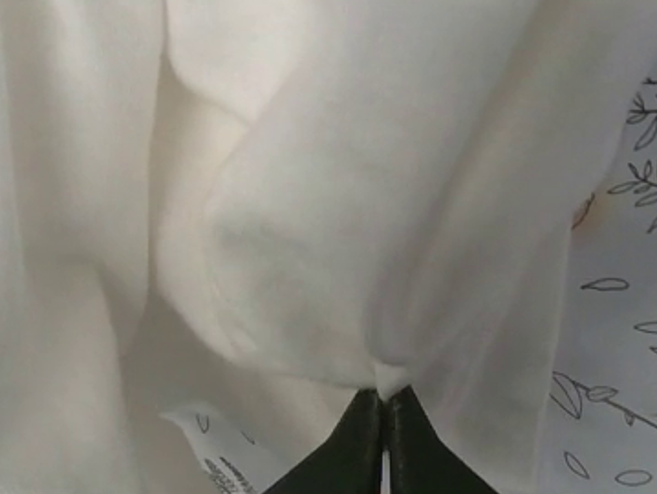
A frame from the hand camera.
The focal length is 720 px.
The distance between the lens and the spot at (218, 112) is 5.1 in.
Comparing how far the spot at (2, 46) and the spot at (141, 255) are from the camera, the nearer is the spot at (2, 46).
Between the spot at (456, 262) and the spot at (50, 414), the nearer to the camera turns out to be the spot at (50, 414).
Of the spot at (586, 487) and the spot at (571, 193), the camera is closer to the spot at (571, 193).
